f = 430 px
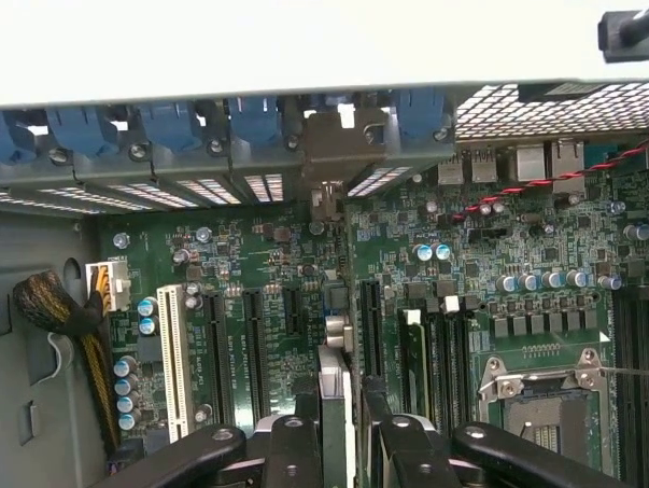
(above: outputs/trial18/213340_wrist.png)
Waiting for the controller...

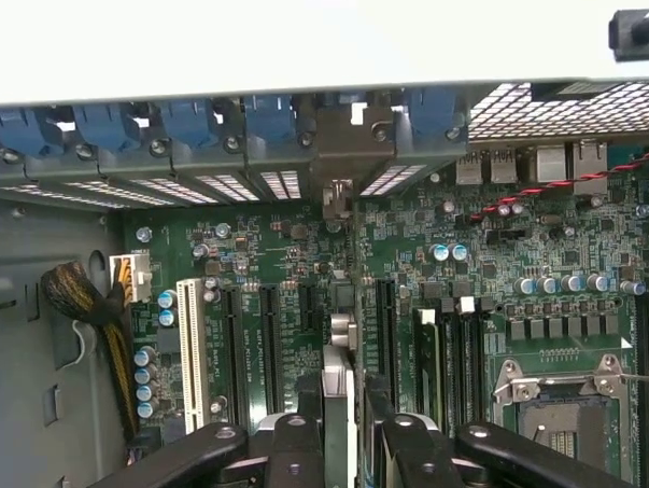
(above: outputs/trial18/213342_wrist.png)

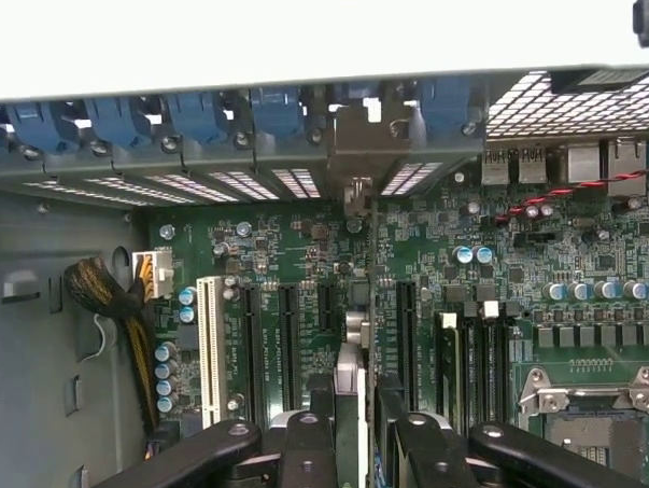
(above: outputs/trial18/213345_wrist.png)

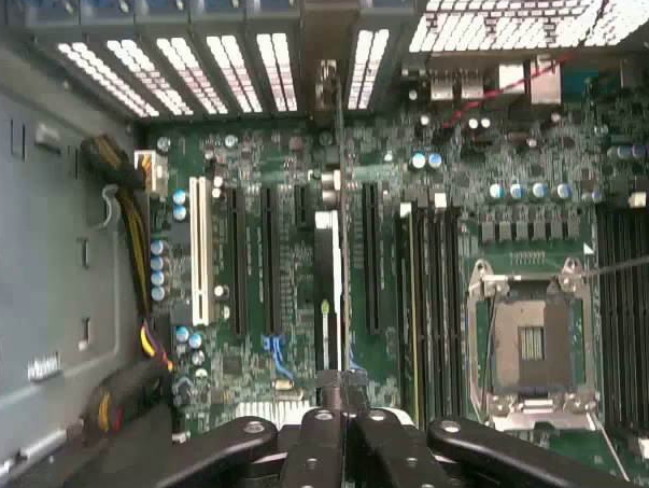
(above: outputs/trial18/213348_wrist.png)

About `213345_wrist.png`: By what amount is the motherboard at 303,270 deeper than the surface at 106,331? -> about 0.040 m
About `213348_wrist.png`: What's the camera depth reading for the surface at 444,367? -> about 0.251 m
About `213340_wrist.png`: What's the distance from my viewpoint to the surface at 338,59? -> about 0.074 m
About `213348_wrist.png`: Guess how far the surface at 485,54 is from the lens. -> about 0.228 m
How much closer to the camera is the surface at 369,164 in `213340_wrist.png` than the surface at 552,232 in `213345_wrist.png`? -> 0.083 m
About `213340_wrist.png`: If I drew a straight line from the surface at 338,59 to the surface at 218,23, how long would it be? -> about 0.021 m
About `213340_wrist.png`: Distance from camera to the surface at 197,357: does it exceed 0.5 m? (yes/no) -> no
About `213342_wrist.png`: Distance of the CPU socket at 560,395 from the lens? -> about 0.227 m
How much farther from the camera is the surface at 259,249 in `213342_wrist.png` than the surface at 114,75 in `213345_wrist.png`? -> 0.149 m
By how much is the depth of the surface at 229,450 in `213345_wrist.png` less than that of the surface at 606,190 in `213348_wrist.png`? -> 0.168 m
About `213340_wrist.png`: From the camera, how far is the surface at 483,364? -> about 0.229 m
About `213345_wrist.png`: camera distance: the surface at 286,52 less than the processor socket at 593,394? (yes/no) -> yes
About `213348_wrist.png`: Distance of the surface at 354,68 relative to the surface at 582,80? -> about 0.152 m
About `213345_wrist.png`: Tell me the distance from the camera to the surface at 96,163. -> about 0.118 m
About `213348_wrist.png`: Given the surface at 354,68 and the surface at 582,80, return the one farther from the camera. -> the surface at 582,80
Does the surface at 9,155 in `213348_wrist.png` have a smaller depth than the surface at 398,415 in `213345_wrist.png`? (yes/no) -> no
